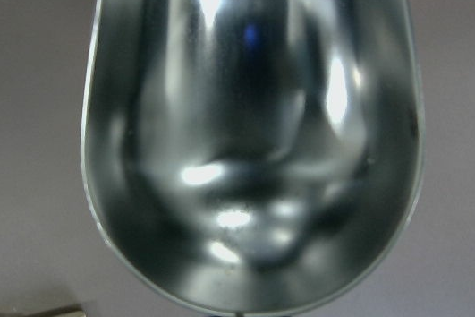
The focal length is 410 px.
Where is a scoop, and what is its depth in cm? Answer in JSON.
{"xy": [251, 120], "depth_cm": 15.2}
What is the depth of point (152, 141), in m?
0.146
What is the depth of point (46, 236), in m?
0.333
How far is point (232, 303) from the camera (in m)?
0.123
